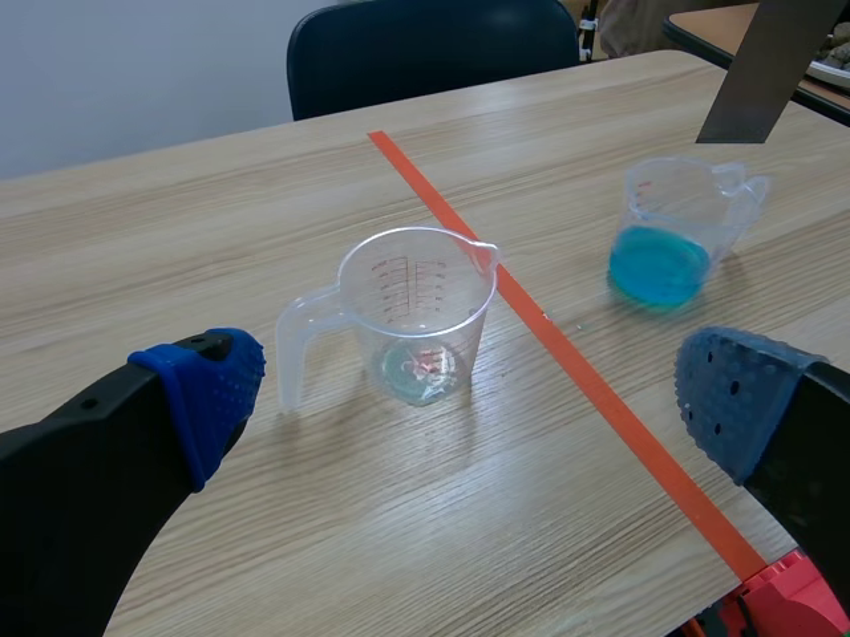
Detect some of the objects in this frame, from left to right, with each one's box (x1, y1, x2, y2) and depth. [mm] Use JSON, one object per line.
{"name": "clear plastic measuring cup", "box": [276, 227, 499, 410], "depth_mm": 370}
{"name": "dark blue chair", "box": [287, 0, 579, 119], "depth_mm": 671}
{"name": "orange tape strip", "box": [369, 131, 766, 581], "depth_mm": 295}
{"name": "clear plastic measuring cup", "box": [610, 157, 770, 307], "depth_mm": 433}

